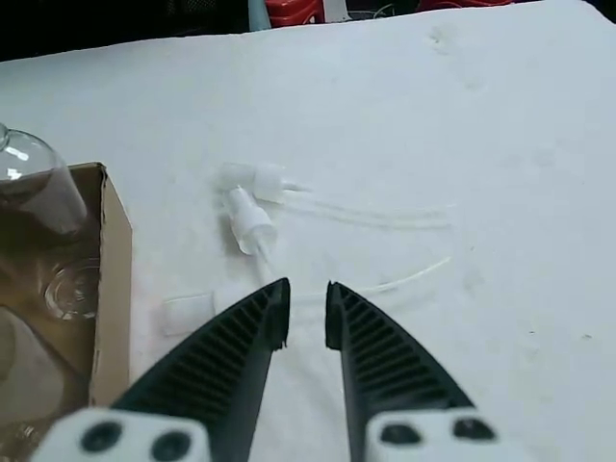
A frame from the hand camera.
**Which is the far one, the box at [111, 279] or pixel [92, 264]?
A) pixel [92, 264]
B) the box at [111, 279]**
A

